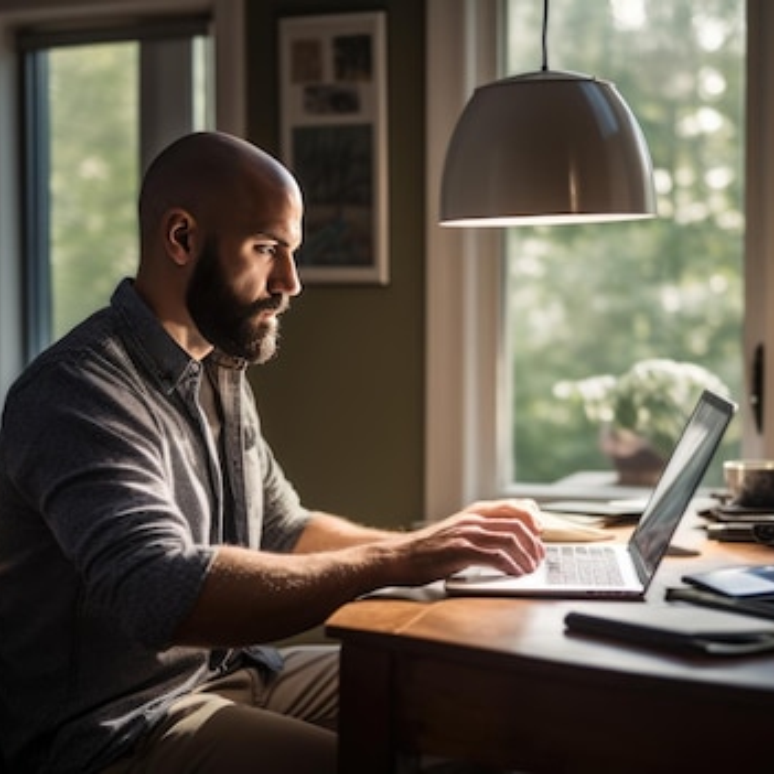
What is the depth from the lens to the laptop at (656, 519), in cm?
190.5
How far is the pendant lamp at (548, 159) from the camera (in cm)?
206.6
